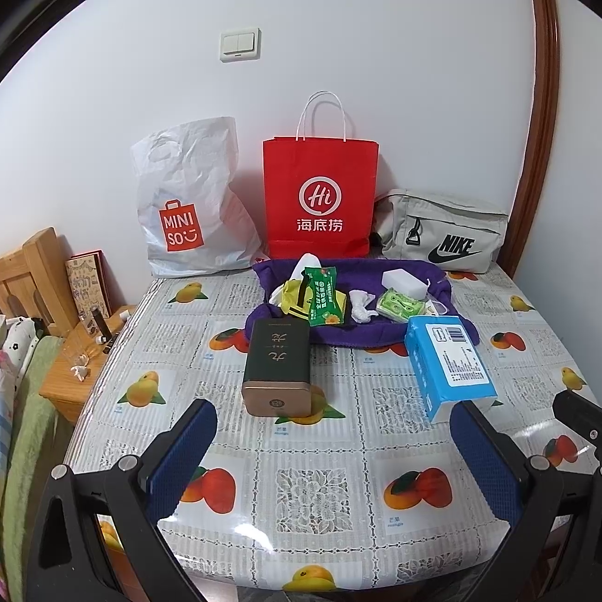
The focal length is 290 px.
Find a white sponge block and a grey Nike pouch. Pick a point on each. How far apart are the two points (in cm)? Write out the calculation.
White sponge block: at (403, 282), depth: about 51.5 cm
Grey Nike pouch: at (444, 231), depth: about 59.3 cm
Gap in the image plane: about 18.3 cm
Depth gap = 59.3 - 51.5 = 7.8 cm
Total distance = sqrt(gap in the image plane^2 + depth gap^2) = sqrt(18.3^2 + 7.8^2) = 19.9 cm
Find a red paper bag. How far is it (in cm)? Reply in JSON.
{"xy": [322, 194], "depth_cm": 53.9}
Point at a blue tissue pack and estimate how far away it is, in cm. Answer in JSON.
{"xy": [449, 366], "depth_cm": 34.8}
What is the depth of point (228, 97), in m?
0.466
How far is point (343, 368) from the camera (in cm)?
41.5
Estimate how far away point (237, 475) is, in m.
0.275
